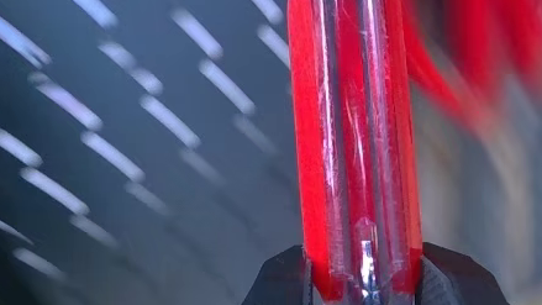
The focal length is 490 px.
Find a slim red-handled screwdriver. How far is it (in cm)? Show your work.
Position in the image: (352, 108)
Edges: (304, 235), (419, 227)
Apparent span = sqrt((419 - 304)^2 + (235 - 227)^2) = 115 px
Physical span: about 2.2 cm
Distance = focal length * physical span / apparent span = 490 * 2.2 / 115 = 9.4 cm
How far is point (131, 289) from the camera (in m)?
0.19
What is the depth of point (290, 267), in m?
0.09
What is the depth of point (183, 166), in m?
0.17
